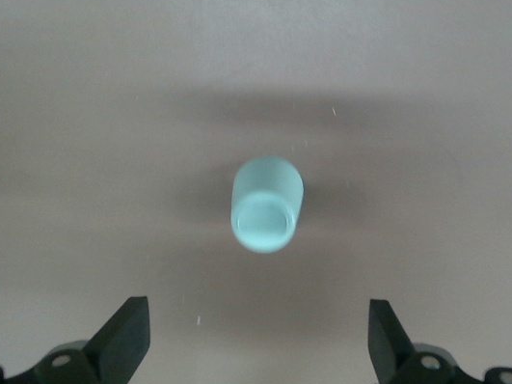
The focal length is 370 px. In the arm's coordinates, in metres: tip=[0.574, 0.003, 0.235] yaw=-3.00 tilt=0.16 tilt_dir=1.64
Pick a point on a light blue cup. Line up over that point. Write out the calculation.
Light blue cup: pixel (267, 194)
Going straight down, the gripper lands at: (275, 186)
Gap right in the picture ≈ -0.006 m
Gap up in the picture ≈ -0.002 m
Picture right, in the arm's axes = (cos(yaw), sin(yaw)) = (cos(-3.00), sin(-3.00)) = (-0.990, -0.141)
Picture up, in the arm's axes = (-sin(yaw), cos(yaw)) = (0.141, -0.990)
Move = gap right × picture right + gap up × picture up = -0.006 × (-0.990, -0.141) + (-0.002) × (0.141, -0.990) = (0.006, 0.003) m
New position = tip + move = (0.574, 0.003) + (0.006, 0.003) = (0.580, 0.006) m
Distance to move = √(0.006² + 0.003²) = 0.007 m
Lined up already (within 0.02 m)? 0.007 < 0.02, so yes
